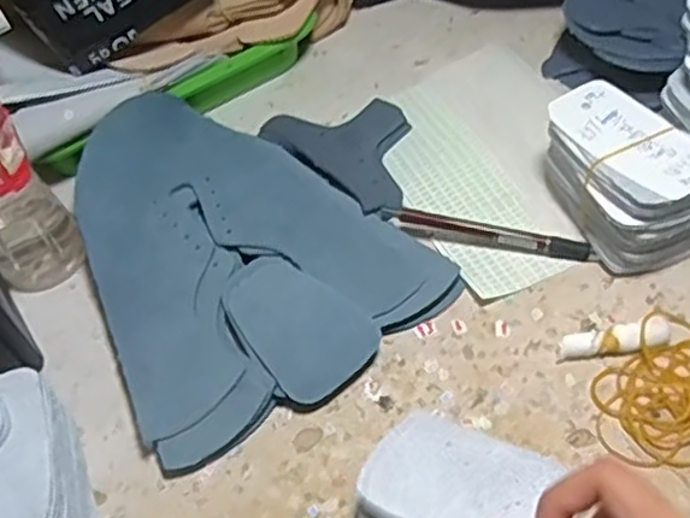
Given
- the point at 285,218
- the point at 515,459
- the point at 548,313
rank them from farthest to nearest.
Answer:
the point at 285,218 > the point at 548,313 > the point at 515,459

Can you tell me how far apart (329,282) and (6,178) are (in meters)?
0.199

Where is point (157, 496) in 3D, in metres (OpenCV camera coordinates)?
(-0.101, 0.128, 0.412)

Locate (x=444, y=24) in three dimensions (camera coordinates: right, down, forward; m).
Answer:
(0.082, -0.193, 0.631)

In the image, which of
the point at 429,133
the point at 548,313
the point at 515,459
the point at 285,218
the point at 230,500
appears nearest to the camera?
the point at 515,459

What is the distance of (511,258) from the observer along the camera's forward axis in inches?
18.84

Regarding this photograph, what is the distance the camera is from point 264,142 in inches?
21.75

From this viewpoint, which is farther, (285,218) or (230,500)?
(285,218)

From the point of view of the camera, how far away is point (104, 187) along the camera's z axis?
1.712 feet

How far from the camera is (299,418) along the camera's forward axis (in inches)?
16.95

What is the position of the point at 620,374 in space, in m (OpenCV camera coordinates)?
(0.151, 0.063, 0.419)

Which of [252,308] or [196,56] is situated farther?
[196,56]

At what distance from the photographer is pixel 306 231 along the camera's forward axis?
1.619 feet

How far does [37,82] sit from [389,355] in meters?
0.321

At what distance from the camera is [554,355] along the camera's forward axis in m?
0.432

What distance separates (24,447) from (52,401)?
36 mm

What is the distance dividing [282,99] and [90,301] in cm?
21.8

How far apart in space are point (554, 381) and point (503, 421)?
0.121 feet

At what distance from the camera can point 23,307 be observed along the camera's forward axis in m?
0.502

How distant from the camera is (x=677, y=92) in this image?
1.539ft

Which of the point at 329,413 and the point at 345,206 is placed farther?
the point at 345,206

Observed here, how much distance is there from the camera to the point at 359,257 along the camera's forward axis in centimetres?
47.6

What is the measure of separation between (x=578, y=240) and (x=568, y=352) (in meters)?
0.083
